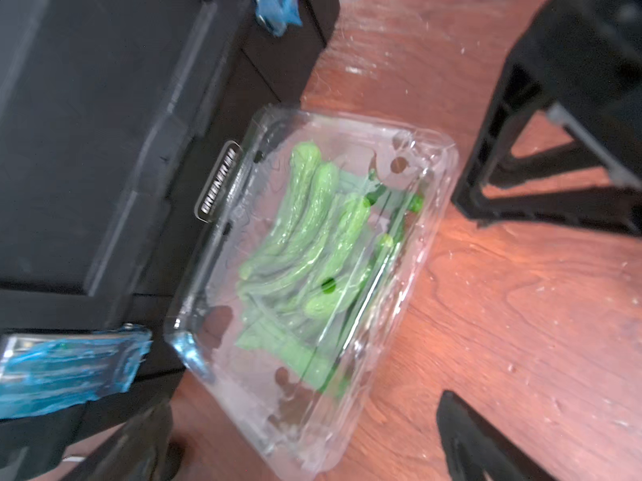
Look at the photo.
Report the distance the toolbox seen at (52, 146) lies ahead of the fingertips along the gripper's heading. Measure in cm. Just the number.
6.4
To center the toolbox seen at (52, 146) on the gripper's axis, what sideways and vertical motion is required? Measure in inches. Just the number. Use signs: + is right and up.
-4.5, 2.8
